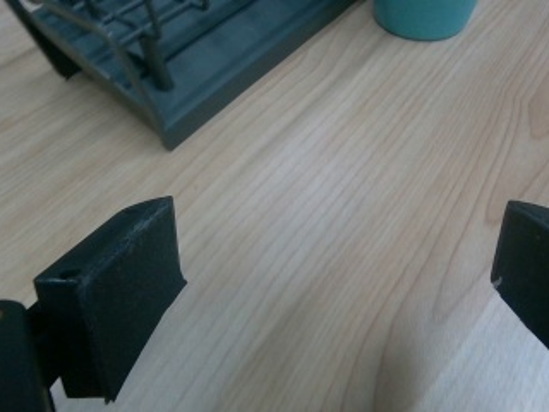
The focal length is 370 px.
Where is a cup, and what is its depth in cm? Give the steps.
Pixel: (416, 19)
Edge pixels: (378, 20), (467, 20)
Size in pixels = 467 - 378 = 89 px
True size ≈ 5.2 cm
Distance from the camera = focal length · true size / size in pixels = 370 · 5.2 / 89 = 21.6 cm
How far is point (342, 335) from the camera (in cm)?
13.1
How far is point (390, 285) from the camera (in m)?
0.141
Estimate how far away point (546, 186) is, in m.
0.164
